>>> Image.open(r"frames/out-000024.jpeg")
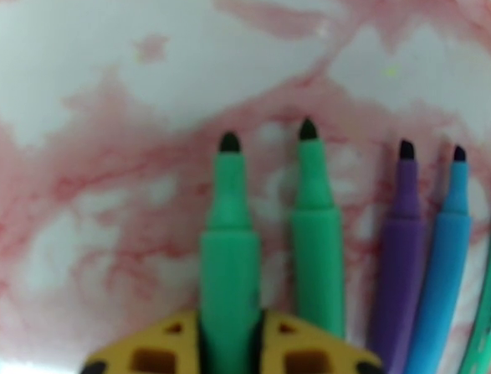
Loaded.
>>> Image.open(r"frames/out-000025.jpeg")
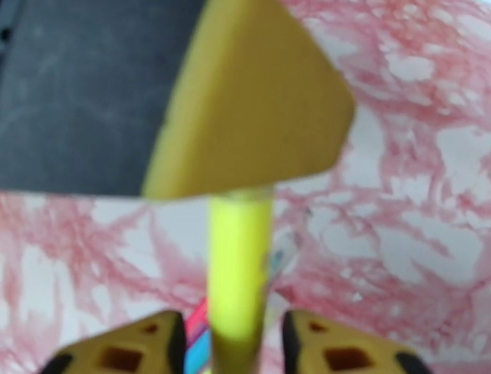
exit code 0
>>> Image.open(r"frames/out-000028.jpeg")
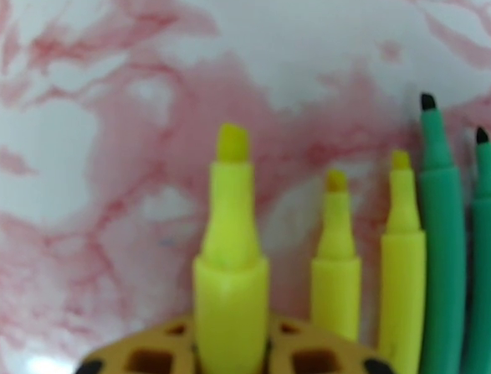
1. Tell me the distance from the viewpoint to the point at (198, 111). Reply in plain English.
Maybe 107 mm.
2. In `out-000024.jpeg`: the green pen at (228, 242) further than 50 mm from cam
Yes.
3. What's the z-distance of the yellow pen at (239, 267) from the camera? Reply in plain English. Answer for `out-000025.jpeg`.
The depth is 78 mm.
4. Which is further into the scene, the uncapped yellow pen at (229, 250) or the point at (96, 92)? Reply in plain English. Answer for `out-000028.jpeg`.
The point at (96, 92) is more distant.
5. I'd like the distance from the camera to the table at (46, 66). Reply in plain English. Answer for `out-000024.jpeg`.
The table at (46, 66) sits about 89 mm away.
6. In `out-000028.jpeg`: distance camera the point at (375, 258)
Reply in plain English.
I'd say 108 mm.
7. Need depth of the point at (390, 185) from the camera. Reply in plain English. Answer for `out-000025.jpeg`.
About 251 mm from the camera.
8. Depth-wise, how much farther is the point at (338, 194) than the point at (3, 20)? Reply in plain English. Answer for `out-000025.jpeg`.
Roughly 218 mm farther from the camera.
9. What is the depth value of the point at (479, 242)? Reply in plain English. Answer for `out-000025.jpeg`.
About 212 mm from the camera.
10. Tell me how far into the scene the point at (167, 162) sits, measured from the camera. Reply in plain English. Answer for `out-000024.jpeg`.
Around 99 mm.
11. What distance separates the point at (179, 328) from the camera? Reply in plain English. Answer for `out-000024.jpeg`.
About 82 mm.
